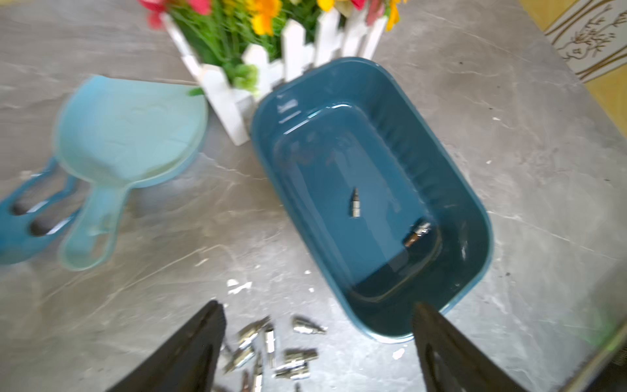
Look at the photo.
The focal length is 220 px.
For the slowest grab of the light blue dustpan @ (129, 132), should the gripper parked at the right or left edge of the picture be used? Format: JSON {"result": "right"}
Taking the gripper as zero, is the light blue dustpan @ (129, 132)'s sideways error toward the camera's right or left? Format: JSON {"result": "left"}
